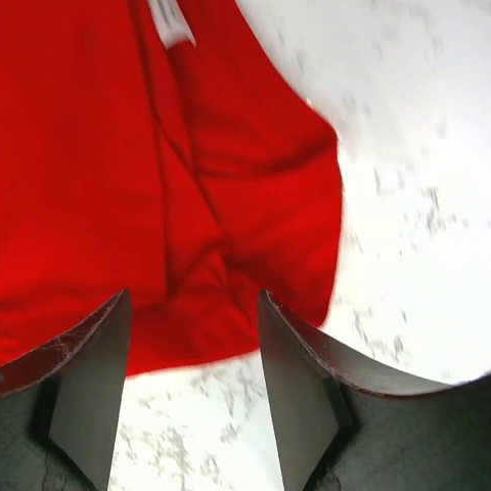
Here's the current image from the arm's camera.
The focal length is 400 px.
1. Should the jaws be shifted right to match up with the red cloth located at 64,161?
a: Yes
b: No
b
2. What is the projected distance from the fingertips to the red cloth located at 64,161 along the approach direction?
a: 175 millimeters
b: 52 millimeters
c: 95 millimeters
d: 28 millimeters
c
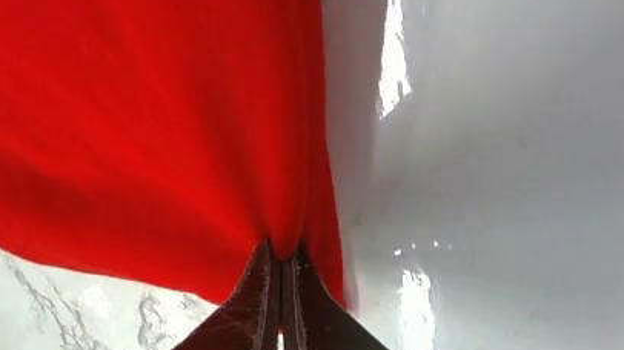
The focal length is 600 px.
3. Should the jaws be shifted right to match up with the red cloth located at 63,68?
a: Yes
b: No
b
4. What is the projected distance from the fingertips to the red cloth located at 63,68 along the approach direction?
a: 14 millimeters
b: 25 millimeters
c: 44 millimeters
d: 8 millimeters
c
